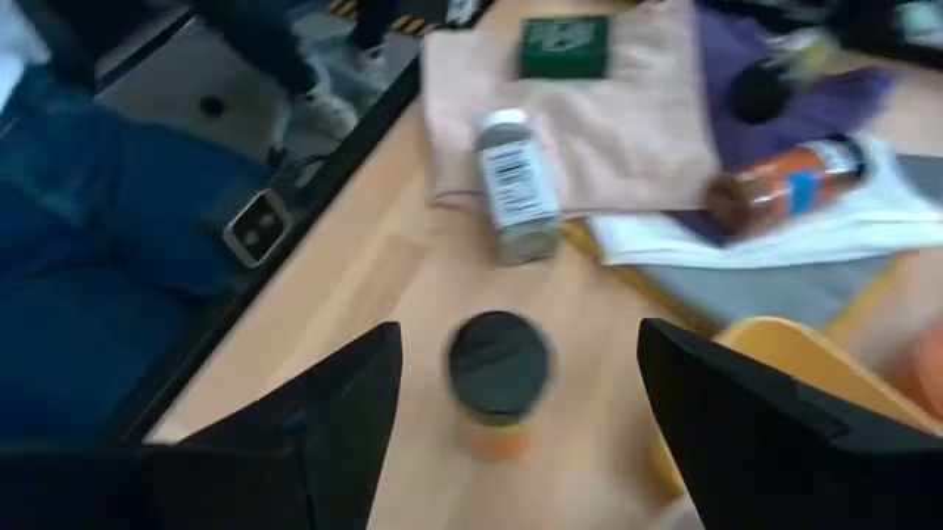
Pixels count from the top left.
To reach the dark lid seen at (498,354), the purple cloth seen at (833,109) would have to move horizontally in the image, toward the left.
As seen in the photo, from the amber-orange spice jar seen at (758,196) the gripper is off to the left.
Vertical direction of the dark lid seen at (498,354) from the amber-orange spice jar seen at (758,196) in the frame: down
From the camera's view, the hand is located, with respect to the white cloth seen at (881,221), on the left.
the depth move for the dark lid seen at (498,354) to reach the amber-orange spice jar seen at (758,196), relative to the camera, is farther
The way the white cloth seen at (881,221) must go, vertically in the frame, to land at the purple cloth seen at (833,109) is up.
